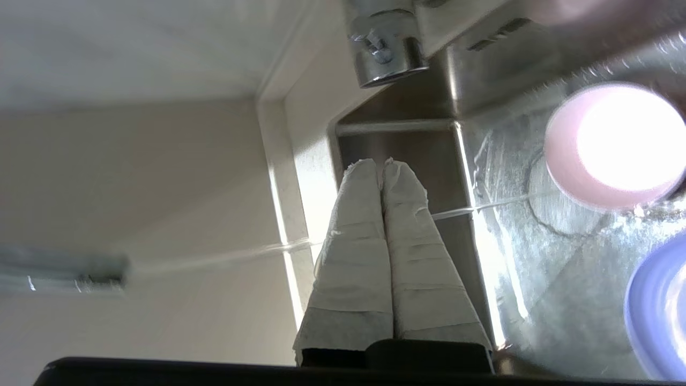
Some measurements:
Please estimate how far the pale pink bowl seen at [611, 145] lies from the lilac plate seen at [661, 305].
Answer:
0.164 meters
Is the point at [73, 188] nearer the camera than the point at [341, 66] is? (yes/no)
Answer:
no
How far is the lilac plate seen at [661, 305] from where the picture was taken?
Answer:
0.332 meters
depth from camera for the point at [472, 277]
Answer:
0.560 meters
Check: the pale pink bowl seen at [611, 145] nearer than 0.15 meters to camera? (yes/no)
Answer:
no
